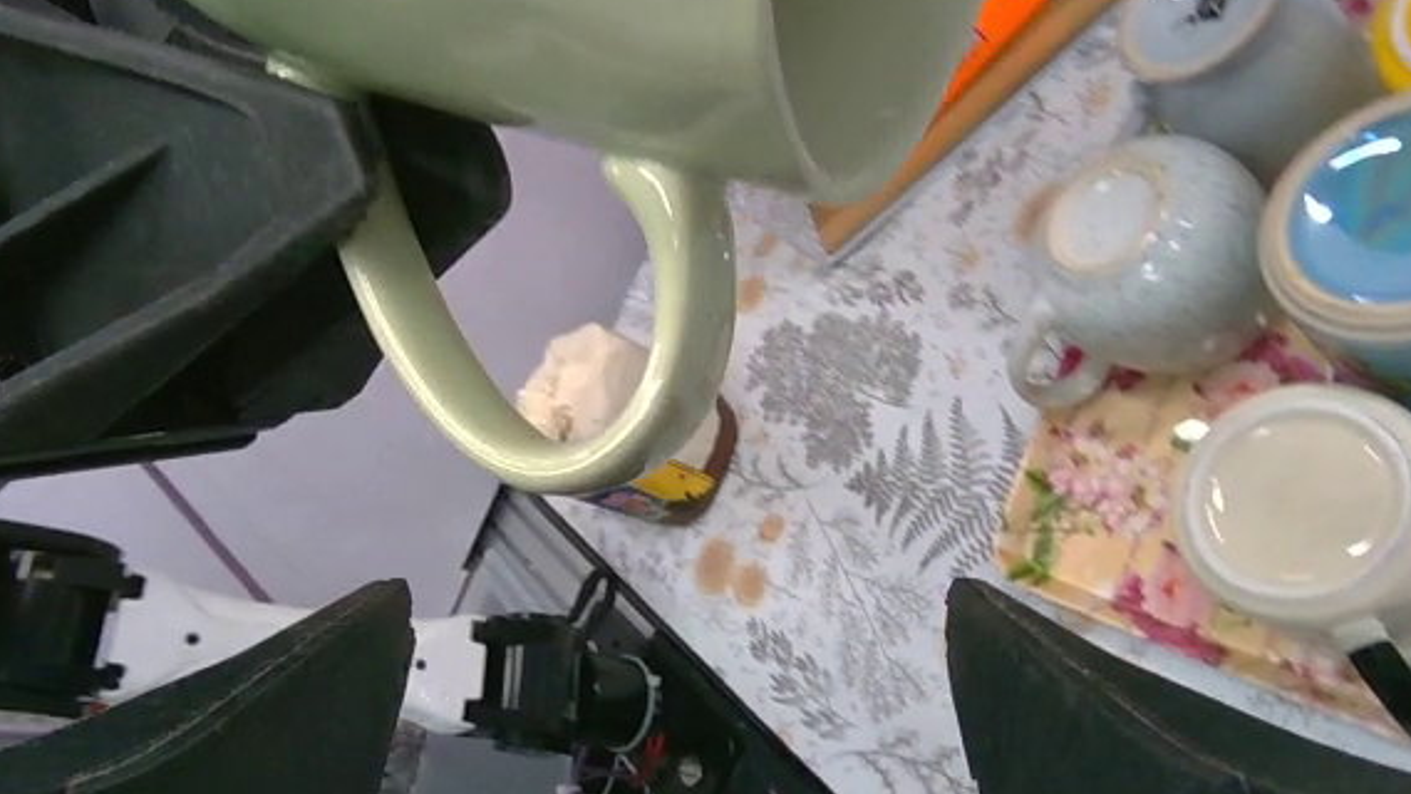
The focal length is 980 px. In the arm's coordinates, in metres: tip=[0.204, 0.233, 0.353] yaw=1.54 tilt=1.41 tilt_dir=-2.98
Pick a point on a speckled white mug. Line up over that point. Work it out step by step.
Speckled white mug: pixel (1149, 284)
Where the gripper would land: (1391, 789)
Gap right in the image ~ -0.011 m
Gap up in the image ~ 0.187 m
Image right, in the arm's axes = (cos(yaw), sin(yaw)) = (cos(1.54), sin(1.54)) = (0.031, 1.000)
Image up, in the arm's axes = (-sin(yaw), cos(yaw)) = (-1.000, 0.031)
Move = gap right * image right + gap up * image up = -0.011 * (0.031, 1.000) + 0.187 * (-1.000, 0.031) = (-0.187, -0.005) m
Goal = tip + move = (0.204, 0.233) + (-0.187, -0.005) = (0.017, 0.228) m
Distance to move = sqrt((-0.187)**2 + (-0.005)**2) = 0.187 m
Already lined up (within 0.02 m)? 0.187 >= 0.02, so no
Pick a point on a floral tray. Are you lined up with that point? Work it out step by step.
Floral tray: pixel (1084, 534)
Where the gripper would land: (1391, 789)
Gap right in the image ~ -0.094 m
Gap up in the image ~ 0.126 m
Image right, in the arm's axes = (cos(yaw), sin(yaw)) = (cos(1.54), sin(1.54)) = (0.031, 1.000)
Image up, in the arm's axes = (-sin(yaw), cos(yaw)) = (-1.000, 0.031)
Move = gap right * image right + gap up * image up = -0.094 * (0.031, 1.000) + 0.126 * (-1.000, 0.031) = (-0.129, -0.090) m
Goal = tip + move = (0.204, 0.233) + (-0.129, -0.090) = (0.075, 0.143) m
Distance to move = sqrt((-0.129)**2 + (-0.090)**2) = 0.157 m
Lined up (within 0.02 m)? 0.157 >= 0.02, so no
